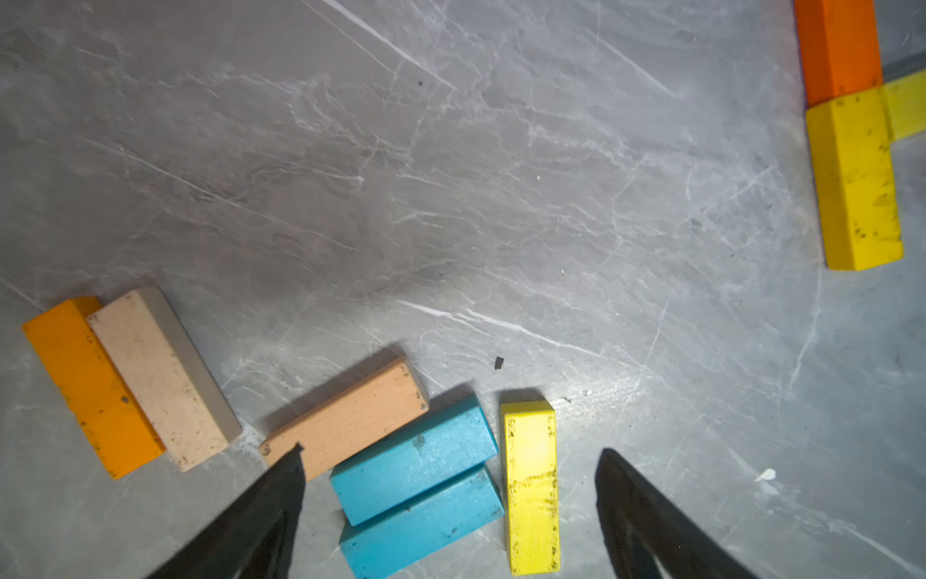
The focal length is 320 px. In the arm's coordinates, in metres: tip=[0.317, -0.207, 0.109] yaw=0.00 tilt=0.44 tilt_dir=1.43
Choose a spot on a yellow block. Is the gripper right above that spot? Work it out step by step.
Yellow block: pixel (528, 419)
Where the gripper would land: (442, 371)
Offset right in the picture ~ 0.047 m
Offset up in the picture ~ -0.022 m
Picture right, in the arm's axes = (cos(yaw), sin(yaw)) = (cos(0.00), sin(0.00)) = (1.000, 0.000)
Picture up, in the arm's axes = (-sin(yaw), cos(yaw)) = (0.000, 1.000)
Move = offset right * picture right + offset up * picture up = 0.047 * (1.000, 0.000) + (-0.022) * (0.000, 1.000) = (0.047, -0.022) m
Target = tip + move = (0.317, -0.207) + (0.047, -0.022) = (0.364, -0.229) m
Distance to move = sqrt(0.047**2 + (-0.022)**2) = 0.052 m
Lined up (within 0.02 m)? 0.052 >= 0.02, so no
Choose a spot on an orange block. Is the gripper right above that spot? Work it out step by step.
Orange block: pixel (120, 433)
Where the gripper would land: (442, 371)
Offset right in the picture ~ -0.167 m
Offset up in the picture ~ -0.024 m
Picture right, in the arm's axes = (cos(yaw), sin(yaw)) = (cos(0.00), sin(0.00)) = (1.000, 0.000)
Picture up, in the arm's axes = (-sin(yaw), cos(yaw)) = (0.000, 1.000)
Move = offset right * picture right + offset up * picture up = -0.167 * (1.000, 0.000) + (-0.024) * (0.000, 1.000) = (-0.167, -0.024) m
Target = tip + move = (0.317, -0.207) + (-0.167, -0.024) = (0.150, -0.231) m
Distance to move = sqrt((-0.167)**2 + (-0.024)**2) = 0.169 m
Lined up (within 0.02 m)? 0.169 >= 0.02, so no
